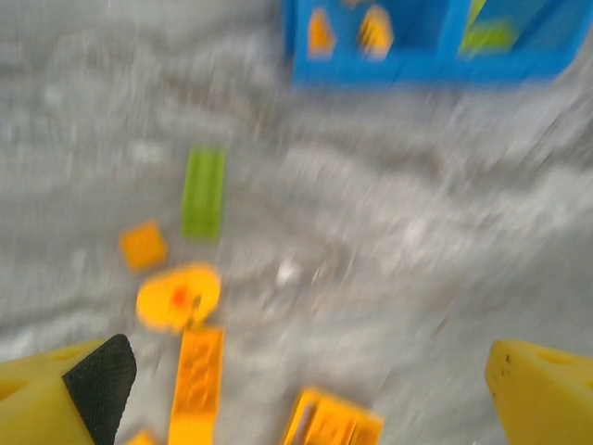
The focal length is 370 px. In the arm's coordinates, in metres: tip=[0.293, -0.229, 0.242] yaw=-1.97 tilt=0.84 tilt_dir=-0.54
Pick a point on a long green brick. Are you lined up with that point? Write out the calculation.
Long green brick: pixel (202, 203)
Going straight down, the gripper lands at: (266, 367)
Offset right in the picture ≈ -0.060 m
Offset up in the picture ≈ 0.129 m
Picture right, in the arm's axes = (cos(yaw), sin(yaw)) = (cos(-1.97), sin(-1.97)) = (-0.389, -0.921)
Picture up, in the arm's axes = (-sin(yaw), cos(yaw)) = (0.921, -0.389)
Move = offset right × picture right + offset up × picture up = -0.060 × (-0.389, -0.921) + 0.129 × (0.921, -0.389) = (0.142, 0.005) m
Goal = tip + move = (0.293, -0.229) + (0.142, 0.005) = (0.435, -0.224) m
Distance to move = √(0.142² + 0.005²) = 0.142 m
Lined up (within 0.02 m)? 0.142 ≥ 0.02, so no
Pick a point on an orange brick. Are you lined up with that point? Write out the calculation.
Orange brick: pixel (143, 245)
Going straight down, the gripper lands at: (266, 367)
Offset right in the picture ≈ -0.109 m
Offset up in the picture ≈ 0.096 m
Picture right, in the arm's axes = (cos(yaw), sin(yaw)) = (cos(-1.97), sin(-1.97)) = (-0.389, -0.921)
Picture up, in the arm's axes = (-sin(yaw), cos(yaw)) = (0.921, -0.389)
Move = offset right × picture right + offset up × picture up = -0.109 × (-0.389, -0.921) + 0.096 × (0.921, -0.389) = (0.131, 0.063) m
Goal = tip + move = (0.293, -0.229) + (0.131, 0.063) = (0.424, -0.166) m
Distance to move = √(0.131² + 0.063²) = 0.145 m
Lined up (within 0.02 m)? 0.145 ≥ 0.02, so no
